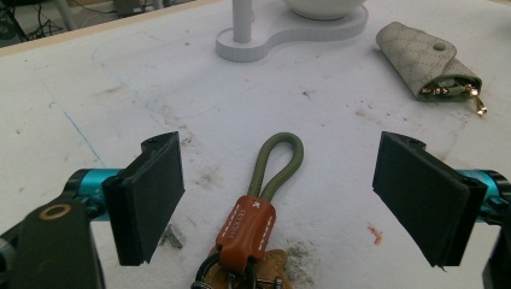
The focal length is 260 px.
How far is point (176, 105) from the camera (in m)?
0.222
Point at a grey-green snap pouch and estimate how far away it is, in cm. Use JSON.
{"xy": [440, 81], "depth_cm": 23.2}
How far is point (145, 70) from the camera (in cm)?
25.9
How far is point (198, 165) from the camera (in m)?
0.178
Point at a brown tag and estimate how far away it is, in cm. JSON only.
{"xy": [244, 235], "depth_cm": 12.8}
